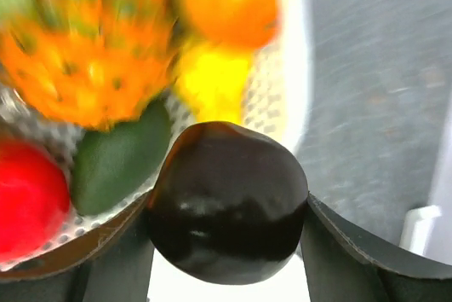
Measured across, the round fruit at (226,206) comes to 61 millimetres.
From the lens, the round fruit at (226,206) is about 121 millimetres away.
